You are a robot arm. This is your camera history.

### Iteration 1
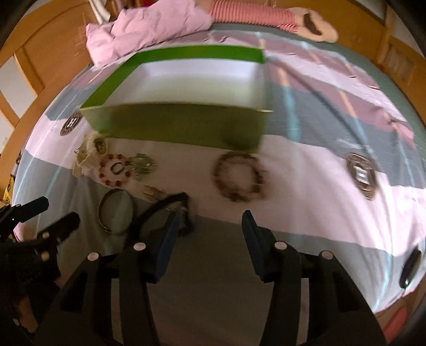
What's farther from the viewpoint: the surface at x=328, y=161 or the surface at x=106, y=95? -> The surface at x=106, y=95.
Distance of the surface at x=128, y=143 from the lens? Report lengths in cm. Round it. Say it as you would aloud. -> Twenty-three centimetres.

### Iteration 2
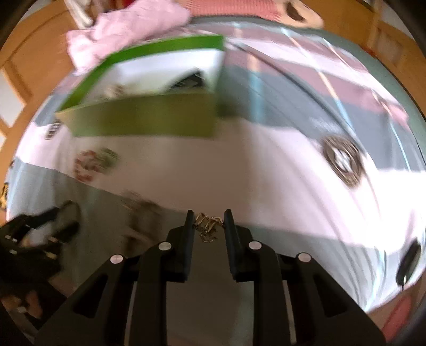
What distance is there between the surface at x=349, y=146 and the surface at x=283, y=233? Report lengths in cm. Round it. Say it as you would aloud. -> Seventeen centimetres.

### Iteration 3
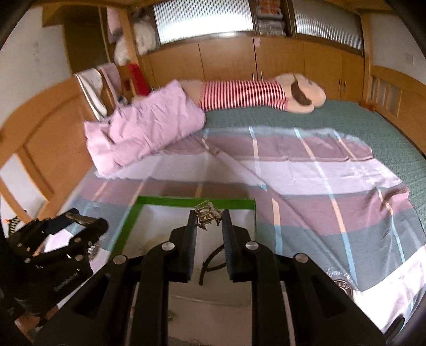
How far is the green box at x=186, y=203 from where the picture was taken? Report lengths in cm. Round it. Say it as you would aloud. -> Thirty-five centimetres.
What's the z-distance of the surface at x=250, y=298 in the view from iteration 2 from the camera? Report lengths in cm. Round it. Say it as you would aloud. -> Twelve centimetres.
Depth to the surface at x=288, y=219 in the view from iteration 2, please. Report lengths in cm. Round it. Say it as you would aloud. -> Fifteen centimetres.

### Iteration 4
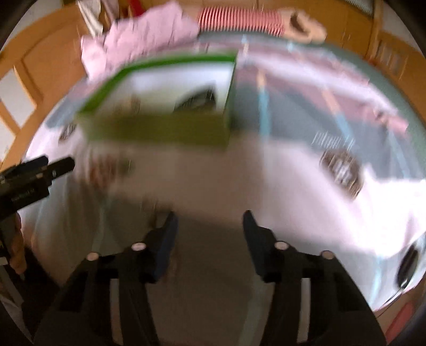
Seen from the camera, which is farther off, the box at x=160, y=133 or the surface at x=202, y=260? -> The box at x=160, y=133.
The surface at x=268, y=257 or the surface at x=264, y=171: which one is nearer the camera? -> The surface at x=268, y=257.
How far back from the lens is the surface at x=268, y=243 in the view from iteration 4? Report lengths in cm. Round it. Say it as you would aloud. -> Eight centimetres.

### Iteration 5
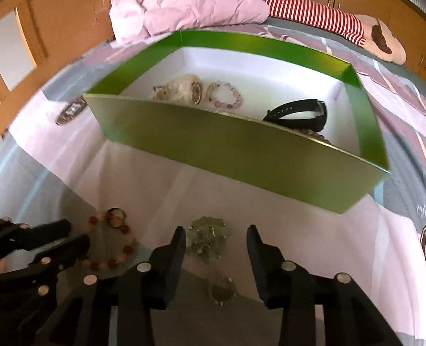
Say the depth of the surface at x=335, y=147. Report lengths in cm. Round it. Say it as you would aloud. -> Ten centimetres.
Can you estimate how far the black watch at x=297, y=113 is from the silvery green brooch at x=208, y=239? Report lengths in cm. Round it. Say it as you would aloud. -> Nineteen centimetres.
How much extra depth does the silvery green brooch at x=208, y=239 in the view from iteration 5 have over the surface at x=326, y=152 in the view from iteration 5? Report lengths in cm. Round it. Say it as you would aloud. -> Four centimetres.
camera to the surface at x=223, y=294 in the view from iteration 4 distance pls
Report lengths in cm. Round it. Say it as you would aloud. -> Thirteen centimetres.
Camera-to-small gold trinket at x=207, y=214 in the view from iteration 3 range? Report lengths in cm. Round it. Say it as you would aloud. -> Twelve centimetres.
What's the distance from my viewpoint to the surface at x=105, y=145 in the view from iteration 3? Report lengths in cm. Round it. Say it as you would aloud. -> Fifty-eight centimetres.
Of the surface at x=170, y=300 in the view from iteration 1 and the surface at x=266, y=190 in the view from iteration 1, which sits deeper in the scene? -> The surface at x=266, y=190 in the view from iteration 1.
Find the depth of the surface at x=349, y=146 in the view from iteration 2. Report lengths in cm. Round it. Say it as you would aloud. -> Eighteen centimetres.
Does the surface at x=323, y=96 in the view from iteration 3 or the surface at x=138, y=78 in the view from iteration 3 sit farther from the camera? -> The surface at x=138, y=78 in the view from iteration 3.
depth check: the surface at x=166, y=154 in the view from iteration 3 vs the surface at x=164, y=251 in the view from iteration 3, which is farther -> The surface at x=166, y=154 in the view from iteration 3.
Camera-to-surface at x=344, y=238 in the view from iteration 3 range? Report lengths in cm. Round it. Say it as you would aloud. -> Twenty-six centimetres.
